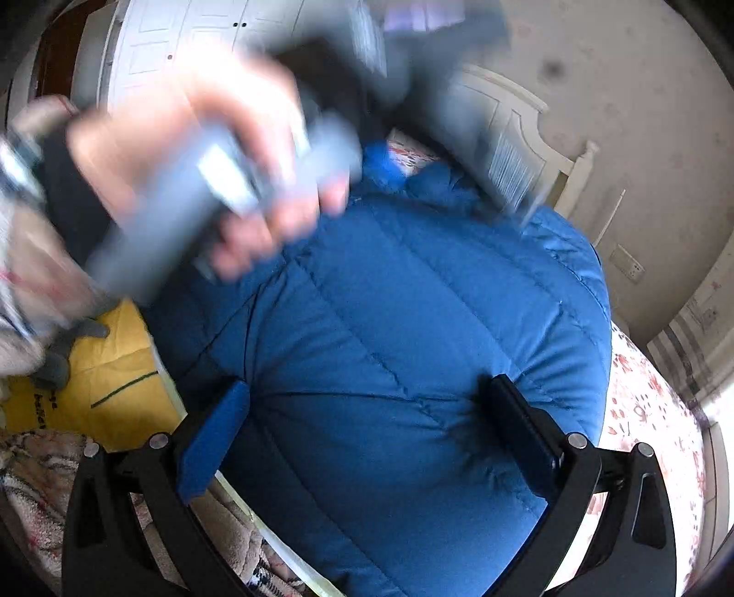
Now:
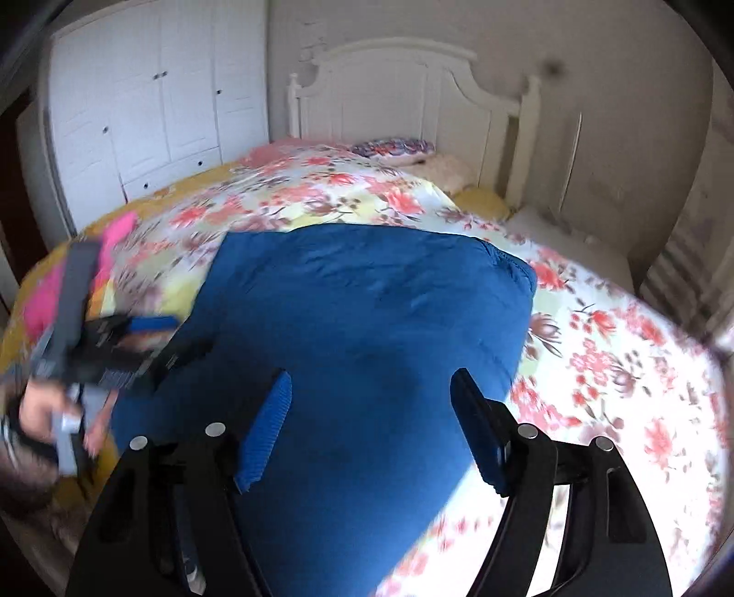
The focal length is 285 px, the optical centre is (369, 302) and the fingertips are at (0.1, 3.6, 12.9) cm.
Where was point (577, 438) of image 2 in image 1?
[618, 446]
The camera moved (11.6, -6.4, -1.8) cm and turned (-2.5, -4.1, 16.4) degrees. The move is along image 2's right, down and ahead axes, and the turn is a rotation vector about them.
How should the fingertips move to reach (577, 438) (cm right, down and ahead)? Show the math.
Same point in image 1: (618, 446)
Lens distortion: too large to triangulate
Depth by eye ~ 19.9 cm
Right of the camera ~ 20.5 cm
Down from the camera ~ 13.3 cm
From the fingertips = (right, down, depth) - fingertips = (20.5, 13.3, 19.9) - (0.1, 3.6, 12.9) = (20.4, 9.7, 7.0) cm
Would the fingertips close on that exact spot? no
